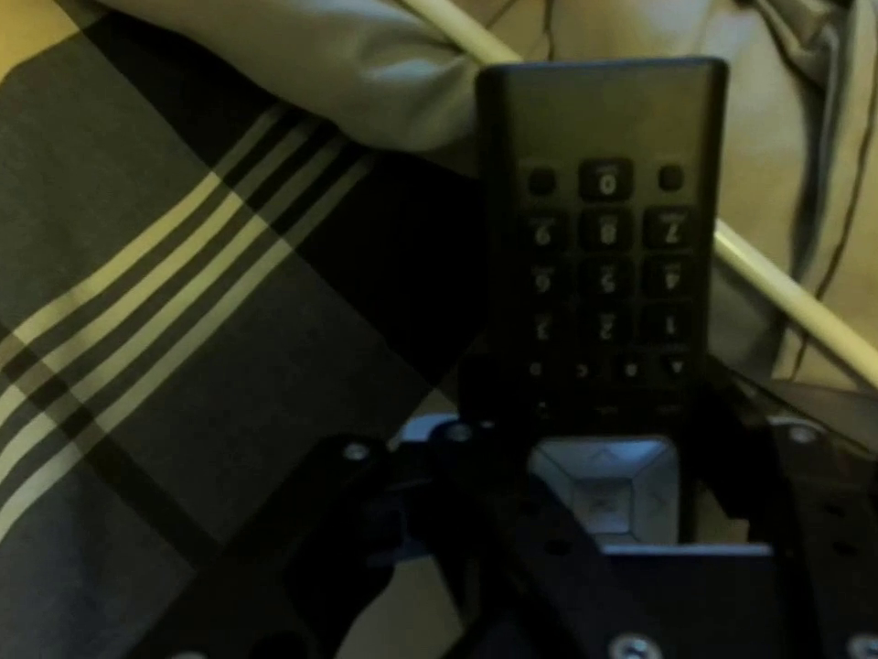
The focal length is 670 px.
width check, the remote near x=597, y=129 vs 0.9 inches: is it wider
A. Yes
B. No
A
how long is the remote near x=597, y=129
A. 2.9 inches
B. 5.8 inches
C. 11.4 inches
A
